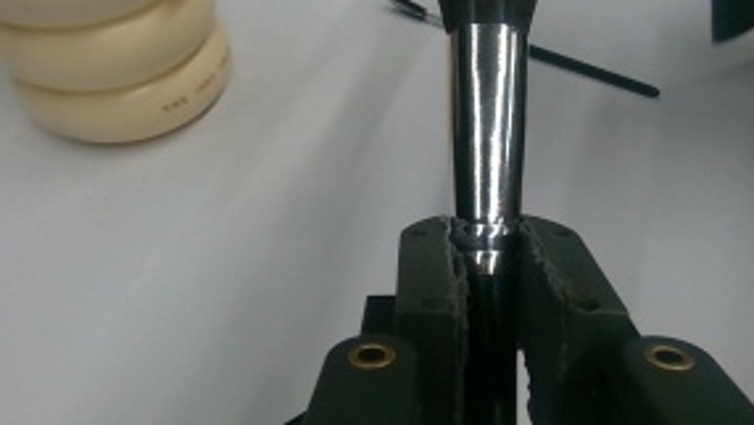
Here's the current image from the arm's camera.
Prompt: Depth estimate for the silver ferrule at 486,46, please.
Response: Roughly 8.9 centimetres.

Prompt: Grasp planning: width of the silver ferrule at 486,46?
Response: Roughly 1.1 centimetres.

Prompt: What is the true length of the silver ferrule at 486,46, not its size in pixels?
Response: Roughly 3.8 centimetres.

